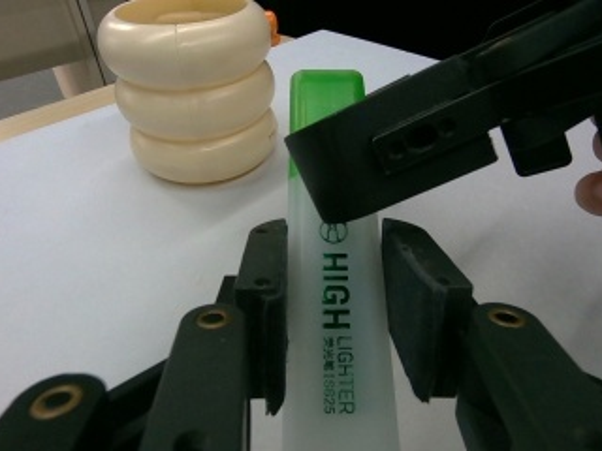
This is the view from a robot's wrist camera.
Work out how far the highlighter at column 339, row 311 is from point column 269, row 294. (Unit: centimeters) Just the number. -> 1.9
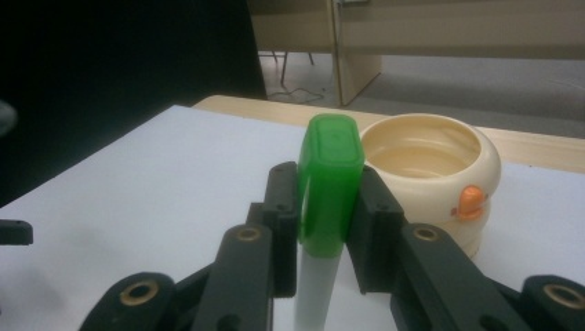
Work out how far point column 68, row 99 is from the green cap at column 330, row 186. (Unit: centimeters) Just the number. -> 96.0
